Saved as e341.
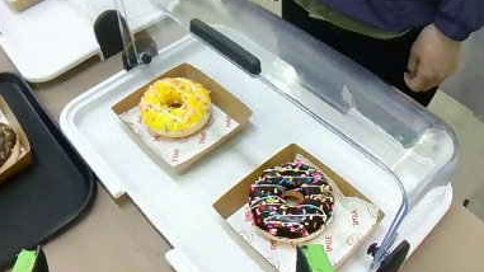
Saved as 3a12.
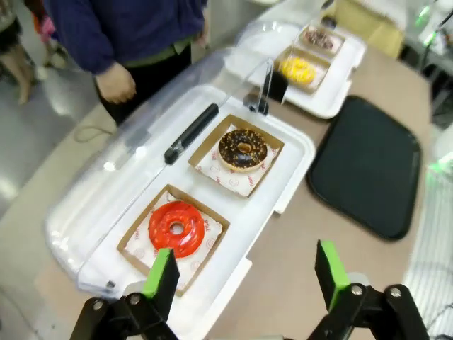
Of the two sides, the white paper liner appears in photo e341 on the right.
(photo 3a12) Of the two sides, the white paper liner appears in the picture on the left.
